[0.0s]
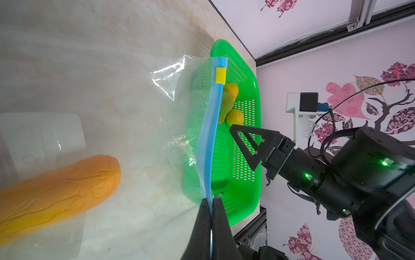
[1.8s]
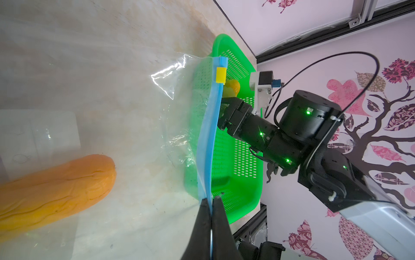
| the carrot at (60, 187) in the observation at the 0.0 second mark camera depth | 14.8 centimeters |
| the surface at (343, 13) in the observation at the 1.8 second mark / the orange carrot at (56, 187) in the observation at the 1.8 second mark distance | 93.3 centimeters |
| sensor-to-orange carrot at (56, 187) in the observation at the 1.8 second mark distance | 14.2 centimeters |
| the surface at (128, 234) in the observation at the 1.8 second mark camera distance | 22.7 centimeters |
